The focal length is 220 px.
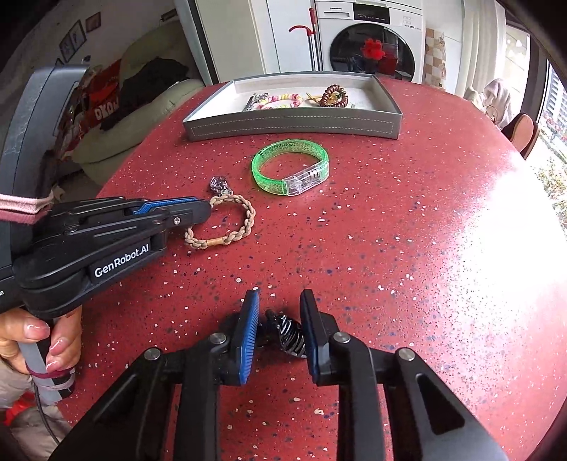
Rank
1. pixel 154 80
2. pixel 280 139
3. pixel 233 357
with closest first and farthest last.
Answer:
pixel 233 357
pixel 280 139
pixel 154 80

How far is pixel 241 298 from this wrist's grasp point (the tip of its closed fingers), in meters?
0.03

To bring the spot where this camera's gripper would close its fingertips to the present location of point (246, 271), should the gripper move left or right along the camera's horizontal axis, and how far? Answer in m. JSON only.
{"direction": "left", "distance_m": 0.023}

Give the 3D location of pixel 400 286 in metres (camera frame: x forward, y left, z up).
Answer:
(0.130, -0.084, -0.030)

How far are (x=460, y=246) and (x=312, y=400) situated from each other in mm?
162

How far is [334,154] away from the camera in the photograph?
0.708 feet

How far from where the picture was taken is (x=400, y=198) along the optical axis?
170mm

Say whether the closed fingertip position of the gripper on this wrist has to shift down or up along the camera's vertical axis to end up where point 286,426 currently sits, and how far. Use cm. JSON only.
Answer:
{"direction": "down", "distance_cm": 7.1}

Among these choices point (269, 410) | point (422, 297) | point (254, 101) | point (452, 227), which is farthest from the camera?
point (254, 101)

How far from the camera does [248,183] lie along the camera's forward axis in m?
0.21

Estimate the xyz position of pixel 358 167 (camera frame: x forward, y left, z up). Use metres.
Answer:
(0.198, -0.081, 0.074)

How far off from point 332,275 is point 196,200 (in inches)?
4.54

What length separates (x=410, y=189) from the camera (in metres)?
0.17

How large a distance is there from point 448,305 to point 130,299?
0.831 ft

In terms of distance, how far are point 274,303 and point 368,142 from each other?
0.684 feet

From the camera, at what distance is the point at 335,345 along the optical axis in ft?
0.23

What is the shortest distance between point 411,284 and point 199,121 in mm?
304

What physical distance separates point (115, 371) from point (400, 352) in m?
0.20

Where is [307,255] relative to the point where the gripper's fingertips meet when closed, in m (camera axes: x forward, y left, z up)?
(0.026, -0.020, 0.027)

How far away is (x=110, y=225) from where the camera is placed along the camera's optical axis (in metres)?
0.09

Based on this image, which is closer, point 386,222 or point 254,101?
point 386,222

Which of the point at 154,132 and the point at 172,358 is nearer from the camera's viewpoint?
the point at 172,358

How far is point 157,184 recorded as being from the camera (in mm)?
242

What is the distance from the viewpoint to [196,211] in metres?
0.16

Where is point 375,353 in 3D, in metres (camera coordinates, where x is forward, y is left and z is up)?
(0.068, -0.037, -0.041)

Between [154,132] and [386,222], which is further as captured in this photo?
[154,132]

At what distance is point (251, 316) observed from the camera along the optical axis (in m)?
0.09
